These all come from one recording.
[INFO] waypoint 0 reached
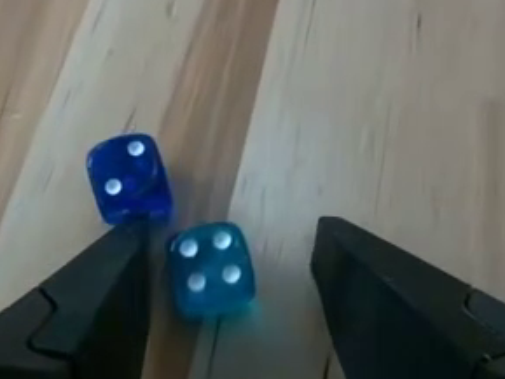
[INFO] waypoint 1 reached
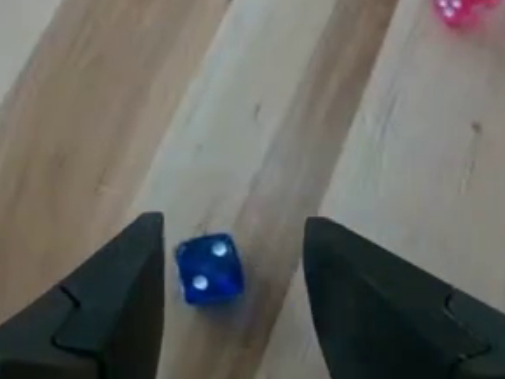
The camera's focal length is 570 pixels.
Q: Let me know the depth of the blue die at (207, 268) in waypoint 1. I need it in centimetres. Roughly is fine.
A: I'd estimate 13 centimeters.
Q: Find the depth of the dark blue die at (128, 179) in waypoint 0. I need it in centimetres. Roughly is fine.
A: Approximately 9 centimeters.
